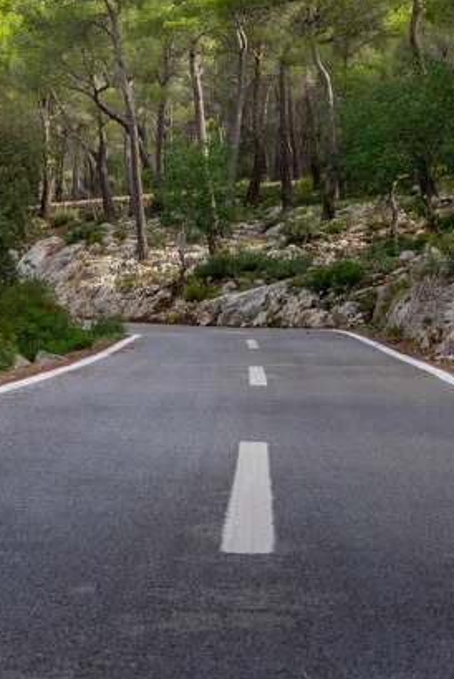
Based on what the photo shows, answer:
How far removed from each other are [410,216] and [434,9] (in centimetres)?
1062

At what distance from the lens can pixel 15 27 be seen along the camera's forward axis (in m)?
46.7

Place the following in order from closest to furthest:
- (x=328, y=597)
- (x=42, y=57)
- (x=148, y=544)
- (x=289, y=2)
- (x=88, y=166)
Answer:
(x=328, y=597) < (x=148, y=544) < (x=289, y=2) < (x=42, y=57) < (x=88, y=166)

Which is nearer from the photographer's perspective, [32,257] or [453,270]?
[453,270]

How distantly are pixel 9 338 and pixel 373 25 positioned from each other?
28.7 meters

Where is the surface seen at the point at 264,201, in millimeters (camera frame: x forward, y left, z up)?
(42341, -1928, 7137)

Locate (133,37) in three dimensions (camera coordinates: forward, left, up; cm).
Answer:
(4018, 456, 1475)

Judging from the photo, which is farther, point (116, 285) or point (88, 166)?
point (88, 166)

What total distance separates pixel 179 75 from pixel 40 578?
46.5m

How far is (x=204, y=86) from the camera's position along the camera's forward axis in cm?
5781

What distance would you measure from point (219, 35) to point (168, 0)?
2.92 meters

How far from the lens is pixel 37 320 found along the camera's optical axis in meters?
15.7

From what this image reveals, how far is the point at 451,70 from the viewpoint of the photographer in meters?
24.6

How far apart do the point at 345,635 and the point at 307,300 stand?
73.2 feet

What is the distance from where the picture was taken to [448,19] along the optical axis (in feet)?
81.3

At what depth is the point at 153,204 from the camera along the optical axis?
45.1 metres

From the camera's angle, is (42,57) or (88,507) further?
(42,57)

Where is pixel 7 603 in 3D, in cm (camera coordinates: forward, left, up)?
(269, 71, -85)

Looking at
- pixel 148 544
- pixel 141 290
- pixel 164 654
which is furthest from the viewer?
pixel 141 290

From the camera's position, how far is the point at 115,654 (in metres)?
2.31

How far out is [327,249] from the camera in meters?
30.4

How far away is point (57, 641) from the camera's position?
2391 mm

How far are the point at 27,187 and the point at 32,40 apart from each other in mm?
19102
